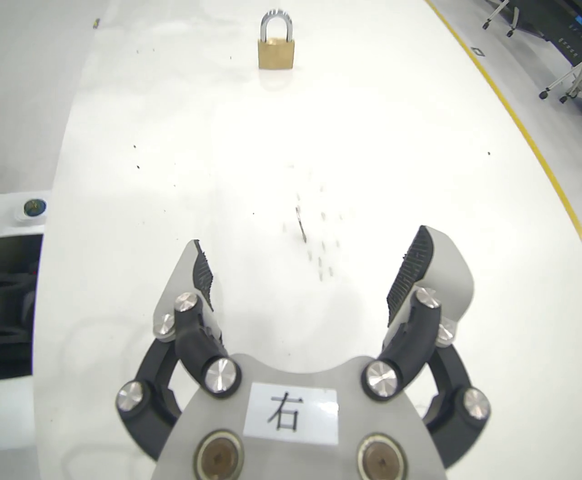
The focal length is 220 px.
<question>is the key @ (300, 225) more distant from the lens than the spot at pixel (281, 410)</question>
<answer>yep</answer>
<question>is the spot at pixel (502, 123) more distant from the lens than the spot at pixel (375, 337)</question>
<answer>yep</answer>
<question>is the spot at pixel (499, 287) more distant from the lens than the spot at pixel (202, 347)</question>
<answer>yep</answer>
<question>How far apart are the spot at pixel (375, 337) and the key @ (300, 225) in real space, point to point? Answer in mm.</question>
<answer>Just about 111 millimetres.</answer>
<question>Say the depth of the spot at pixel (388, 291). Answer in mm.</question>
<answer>The camera is 185 millimetres from the spot at pixel (388, 291).</answer>
